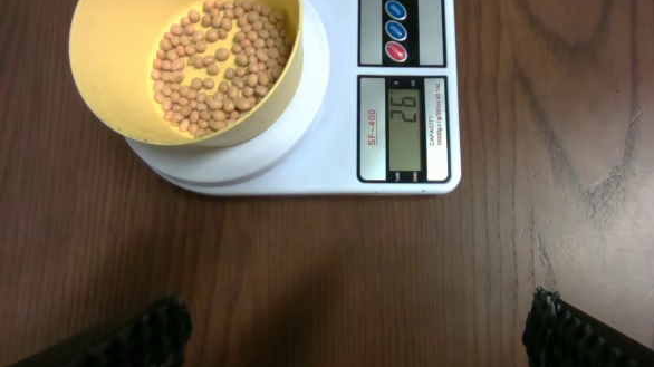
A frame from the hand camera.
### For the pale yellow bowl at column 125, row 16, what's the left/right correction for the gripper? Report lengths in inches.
left 5.1

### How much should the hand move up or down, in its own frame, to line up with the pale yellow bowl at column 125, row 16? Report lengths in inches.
up 2.8

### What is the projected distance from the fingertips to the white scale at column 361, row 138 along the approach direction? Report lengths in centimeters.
13.9

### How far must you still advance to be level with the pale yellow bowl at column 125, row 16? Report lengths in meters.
0.150

